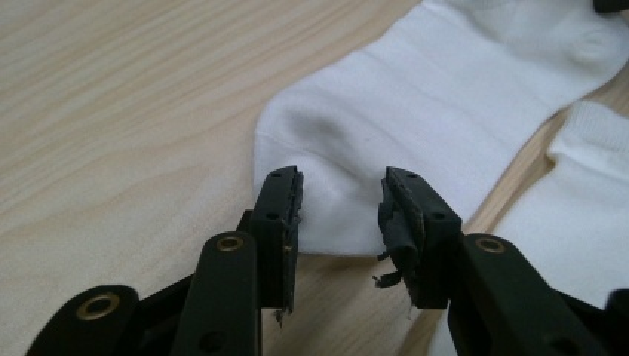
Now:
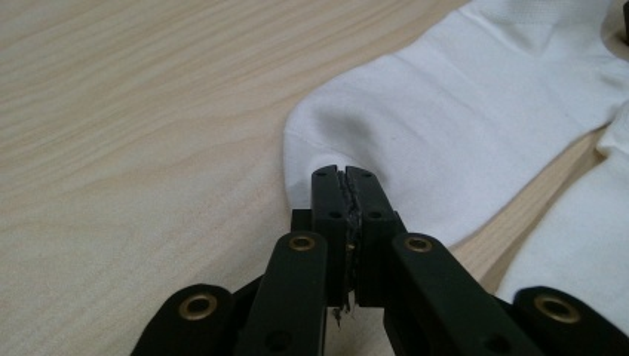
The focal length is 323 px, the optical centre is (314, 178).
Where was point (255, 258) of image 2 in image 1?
hidden
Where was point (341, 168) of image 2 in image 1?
moved
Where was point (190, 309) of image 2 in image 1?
on the gripper
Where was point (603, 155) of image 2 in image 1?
[552, 161]
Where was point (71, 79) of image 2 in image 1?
out of view
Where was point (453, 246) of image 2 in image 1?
hidden
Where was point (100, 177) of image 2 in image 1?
[23, 222]
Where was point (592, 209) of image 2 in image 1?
[540, 221]
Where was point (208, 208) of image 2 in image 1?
[142, 248]
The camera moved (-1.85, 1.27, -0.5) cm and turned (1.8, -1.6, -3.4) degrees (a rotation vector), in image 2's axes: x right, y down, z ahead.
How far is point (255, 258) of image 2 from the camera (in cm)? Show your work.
Match in image 1: hidden, so can't triangulate
Depth by eye ≈ 10.6 cm
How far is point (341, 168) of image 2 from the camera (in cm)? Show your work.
Match in image 1: it moved, so can't triangulate
Depth by eye ≈ 10.3 cm
